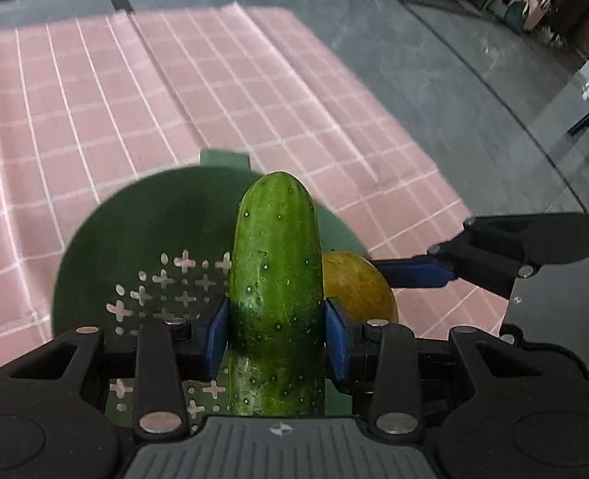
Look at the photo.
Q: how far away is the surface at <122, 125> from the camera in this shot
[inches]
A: 12.9 inches
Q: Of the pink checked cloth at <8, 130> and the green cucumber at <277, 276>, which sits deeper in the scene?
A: The pink checked cloth
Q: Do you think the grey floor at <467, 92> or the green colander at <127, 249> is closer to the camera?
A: The green colander
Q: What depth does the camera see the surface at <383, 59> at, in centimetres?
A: 145.8 centimetres
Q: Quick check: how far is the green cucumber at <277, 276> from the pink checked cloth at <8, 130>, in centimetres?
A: 29.5 centimetres
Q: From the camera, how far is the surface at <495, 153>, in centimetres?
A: 143.9 centimetres
